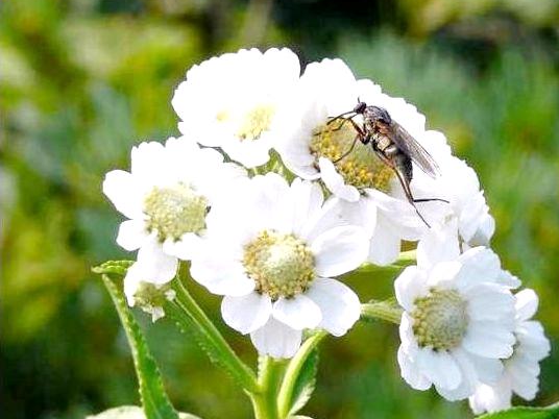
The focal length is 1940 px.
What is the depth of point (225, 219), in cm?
14.3
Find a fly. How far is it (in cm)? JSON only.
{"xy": [389, 147], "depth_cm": 14.6}
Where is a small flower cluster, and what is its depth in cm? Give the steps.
Position in the image: (322, 224)
Endpoints: (144, 143), (548, 349)
Size in pixels = √((548 - 144)² + (349 - 143)²) = 453 px
Real size ≈ 3.4 cm
Distance = focal length · real size / size in pixels = 1940 · 3.4 / 453 = 14.6 cm
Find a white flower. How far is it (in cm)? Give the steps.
Position in the image: (359, 159)
Endpoints: (300, 80), (423, 232)
Size in pixels = √((423 - 300)² + (232 - 80)²) = 196 px
Real size ≈ 1.5 cm
Distance = focal length · real size / size in pixels = 1940 · 1.5 / 196 = 14.8 cm
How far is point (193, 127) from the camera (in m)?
0.146
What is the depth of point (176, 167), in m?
0.146
